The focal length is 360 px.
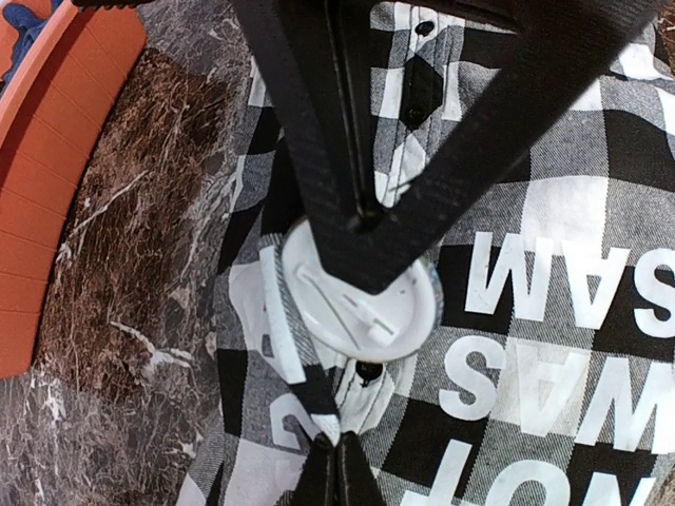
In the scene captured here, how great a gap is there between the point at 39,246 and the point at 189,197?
12.5 centimetres

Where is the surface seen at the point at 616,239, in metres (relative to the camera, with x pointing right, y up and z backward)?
(0.121, 0.006, -0.119)

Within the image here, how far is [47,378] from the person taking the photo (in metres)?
0.210

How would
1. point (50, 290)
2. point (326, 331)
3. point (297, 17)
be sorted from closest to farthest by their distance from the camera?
point (297, 17) → point (326, 331) → point (50, 290)

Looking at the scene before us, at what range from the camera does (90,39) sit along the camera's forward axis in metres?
0.190

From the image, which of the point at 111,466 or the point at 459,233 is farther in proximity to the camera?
the point at 111,466

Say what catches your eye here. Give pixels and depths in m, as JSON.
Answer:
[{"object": "clothing", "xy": [591, 211], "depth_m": 0.125}, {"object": "worktop", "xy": [127, 211], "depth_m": 0.224}, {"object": "brooch", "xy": [370, 315], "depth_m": 0.084}, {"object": "bin", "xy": [53, 158], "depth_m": 0.197}]

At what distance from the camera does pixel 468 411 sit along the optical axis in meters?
0.132

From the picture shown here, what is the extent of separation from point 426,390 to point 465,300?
41mm

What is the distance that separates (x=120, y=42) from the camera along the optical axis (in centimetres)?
22.5

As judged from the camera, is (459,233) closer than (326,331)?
No

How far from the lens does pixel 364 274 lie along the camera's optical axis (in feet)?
0.246

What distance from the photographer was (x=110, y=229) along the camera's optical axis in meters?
0.224

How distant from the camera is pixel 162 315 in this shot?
0.200 m

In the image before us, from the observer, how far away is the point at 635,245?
11.4 centimetres

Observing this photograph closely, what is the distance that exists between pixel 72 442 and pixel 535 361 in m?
0.296

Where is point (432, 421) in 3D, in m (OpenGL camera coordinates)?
(0.044, -0.070, -0.136)

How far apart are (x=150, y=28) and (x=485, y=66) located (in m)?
0.306
